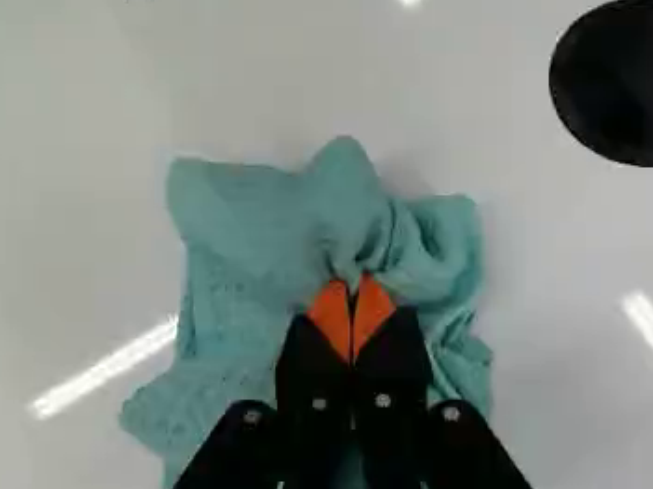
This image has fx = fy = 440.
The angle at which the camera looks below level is 77°.
